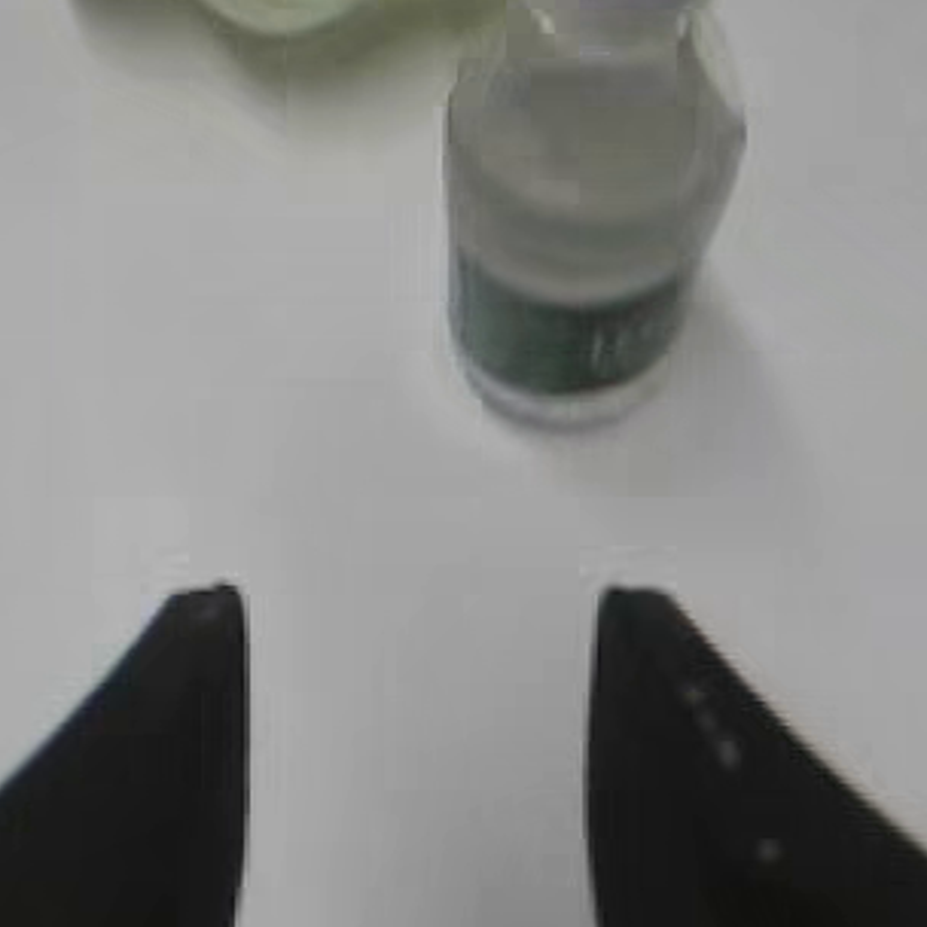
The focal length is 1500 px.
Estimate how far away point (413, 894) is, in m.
0.325
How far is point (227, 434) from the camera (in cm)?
37.4
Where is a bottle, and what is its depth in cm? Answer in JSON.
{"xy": [590, 120], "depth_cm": 25.9}
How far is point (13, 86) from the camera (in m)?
0.422
